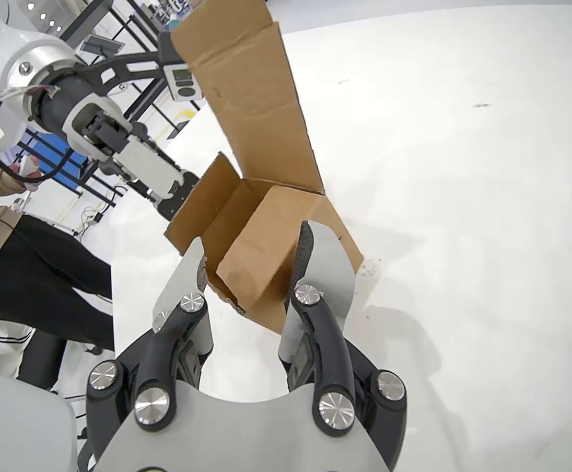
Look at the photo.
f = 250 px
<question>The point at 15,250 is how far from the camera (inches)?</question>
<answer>22.1 in</answer>
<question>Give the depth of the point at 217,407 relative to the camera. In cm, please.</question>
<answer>5.7 cm</answer>
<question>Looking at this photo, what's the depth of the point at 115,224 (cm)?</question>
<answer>50.7 cm</answer>
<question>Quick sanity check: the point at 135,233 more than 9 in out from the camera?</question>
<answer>yes</answer>
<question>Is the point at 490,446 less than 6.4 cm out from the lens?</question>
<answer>no</answer>
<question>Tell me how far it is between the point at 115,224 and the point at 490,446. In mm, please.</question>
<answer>621 mm</answer>
